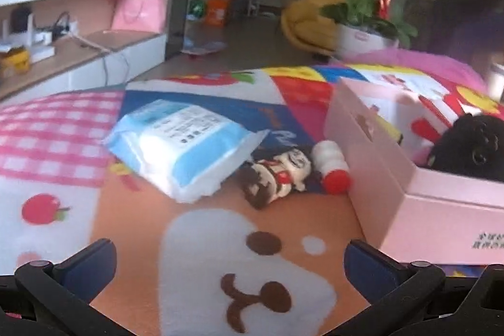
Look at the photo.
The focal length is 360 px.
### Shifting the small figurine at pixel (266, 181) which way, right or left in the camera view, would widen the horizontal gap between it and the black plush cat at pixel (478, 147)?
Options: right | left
left

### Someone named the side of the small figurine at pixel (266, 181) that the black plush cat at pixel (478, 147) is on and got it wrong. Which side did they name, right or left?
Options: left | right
left

